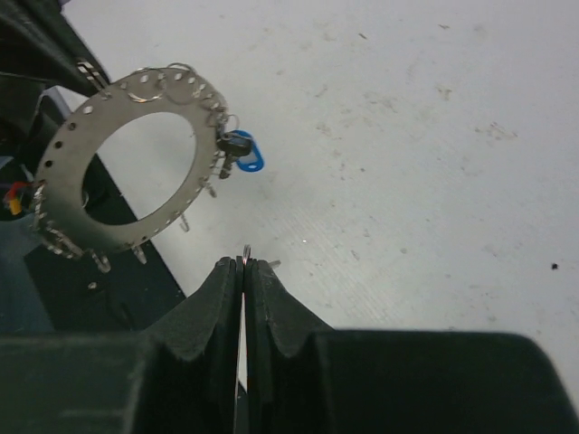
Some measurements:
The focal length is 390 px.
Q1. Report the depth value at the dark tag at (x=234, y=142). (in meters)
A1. Estimated at 0.239 meters.

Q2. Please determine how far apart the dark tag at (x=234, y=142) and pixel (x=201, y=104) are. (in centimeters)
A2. Just about 3.1 centimeters.

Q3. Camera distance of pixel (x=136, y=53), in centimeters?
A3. 52.6 centimeters.

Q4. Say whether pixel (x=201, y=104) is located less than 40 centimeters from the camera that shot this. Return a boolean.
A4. true

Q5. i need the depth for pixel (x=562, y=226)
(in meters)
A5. Around 0.373 meters.

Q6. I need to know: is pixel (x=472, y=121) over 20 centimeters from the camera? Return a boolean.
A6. true

